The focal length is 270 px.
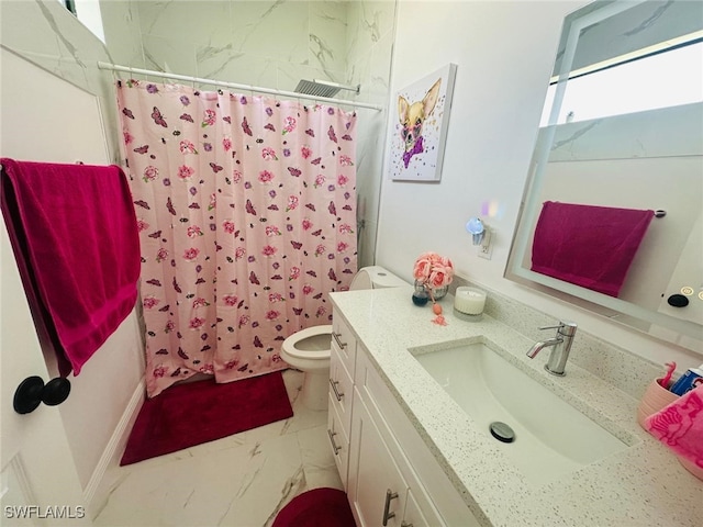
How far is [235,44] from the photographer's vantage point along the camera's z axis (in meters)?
1.98

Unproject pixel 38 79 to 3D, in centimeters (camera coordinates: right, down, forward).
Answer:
(-100, -59, 87)

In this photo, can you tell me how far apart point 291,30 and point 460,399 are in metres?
2.63

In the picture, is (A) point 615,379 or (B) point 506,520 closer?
(B) point 506,520

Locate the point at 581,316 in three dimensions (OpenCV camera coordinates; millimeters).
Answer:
(658, 152, 775)

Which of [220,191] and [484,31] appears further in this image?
[220,191]

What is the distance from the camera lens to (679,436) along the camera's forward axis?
479 millimetres

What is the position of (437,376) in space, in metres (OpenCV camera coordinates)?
(0.28, 0.37, 0.88)

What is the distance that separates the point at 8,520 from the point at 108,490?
1.08 m

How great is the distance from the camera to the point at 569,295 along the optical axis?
2.62 feet

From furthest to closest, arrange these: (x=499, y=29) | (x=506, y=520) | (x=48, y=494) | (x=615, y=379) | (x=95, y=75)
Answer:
(x=95, y=75)
(x=499, y=29)
(x=615, y=379)
(x=48, y=494)
(x=506, y=520)

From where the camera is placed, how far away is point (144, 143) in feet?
4.80

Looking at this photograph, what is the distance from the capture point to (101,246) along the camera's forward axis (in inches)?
39.1

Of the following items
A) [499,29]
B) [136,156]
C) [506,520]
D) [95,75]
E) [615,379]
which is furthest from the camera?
[136,156]

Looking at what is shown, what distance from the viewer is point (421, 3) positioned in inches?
52.1

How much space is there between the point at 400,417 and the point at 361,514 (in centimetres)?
58

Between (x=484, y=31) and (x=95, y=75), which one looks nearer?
(x=484, y=31)

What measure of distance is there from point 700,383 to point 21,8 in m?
1.92

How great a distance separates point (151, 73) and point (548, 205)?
6.08 feet

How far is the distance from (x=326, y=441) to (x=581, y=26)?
6.44ft

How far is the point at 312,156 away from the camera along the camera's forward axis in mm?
1780

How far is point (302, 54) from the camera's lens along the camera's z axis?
6.99 feet

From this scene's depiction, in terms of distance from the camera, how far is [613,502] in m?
0.44
